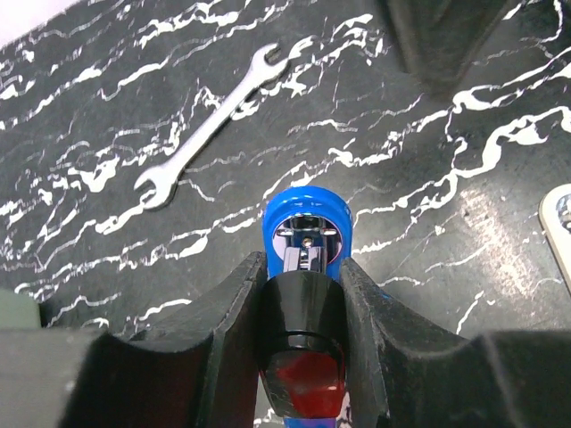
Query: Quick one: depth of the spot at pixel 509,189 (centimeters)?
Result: Its depth is about 25.2cm.
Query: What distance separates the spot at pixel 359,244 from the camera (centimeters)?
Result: 27.5cm.
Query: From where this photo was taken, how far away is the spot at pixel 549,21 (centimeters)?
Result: 27.6cm from the camera.
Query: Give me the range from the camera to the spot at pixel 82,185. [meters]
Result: Somewhere near 0.376m.
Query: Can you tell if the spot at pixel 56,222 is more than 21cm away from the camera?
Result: Yes
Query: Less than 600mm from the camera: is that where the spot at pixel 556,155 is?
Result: Yes
